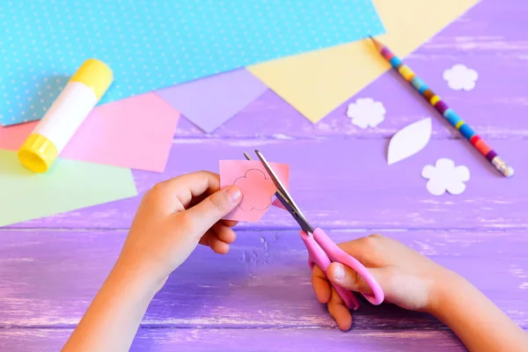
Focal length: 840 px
Of the two, the pink paper square at (252, 187) and the glue stick at (65, 115), which one is farther back?
The glue stick.
How long is it, the pink scissors at (323, 245)?
Approximately 14.5 cm.
how long the glue stick at (65, 115) is?
Approximately 11.3 cm.
